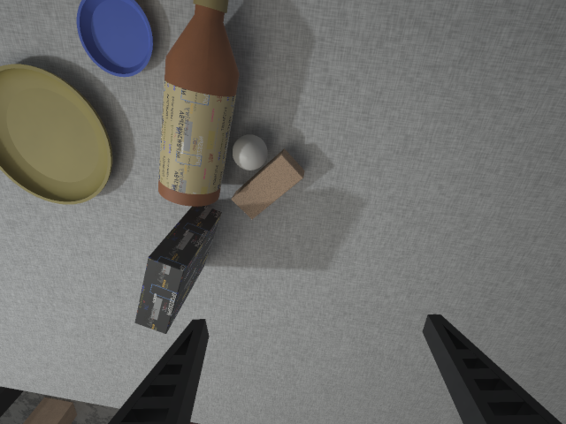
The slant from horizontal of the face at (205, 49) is 34 degrees.
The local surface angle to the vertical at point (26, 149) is 90 degrees.
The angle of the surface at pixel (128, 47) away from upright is 90 degrees.
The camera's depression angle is 62 degrees.
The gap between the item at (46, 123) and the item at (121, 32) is 38 millimeters.
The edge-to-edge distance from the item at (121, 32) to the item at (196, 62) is 32 millimeters.
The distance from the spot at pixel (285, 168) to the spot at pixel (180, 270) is 155 millimeters.
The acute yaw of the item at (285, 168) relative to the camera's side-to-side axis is 43 degrees.
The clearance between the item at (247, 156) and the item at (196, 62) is 6 millimeters.
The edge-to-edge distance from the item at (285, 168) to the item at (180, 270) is 37 millimeters.
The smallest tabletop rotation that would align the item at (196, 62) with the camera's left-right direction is 76 degrees.
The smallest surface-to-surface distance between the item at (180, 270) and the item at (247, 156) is 80 millimeters.
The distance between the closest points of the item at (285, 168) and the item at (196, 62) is 14 millimeters.
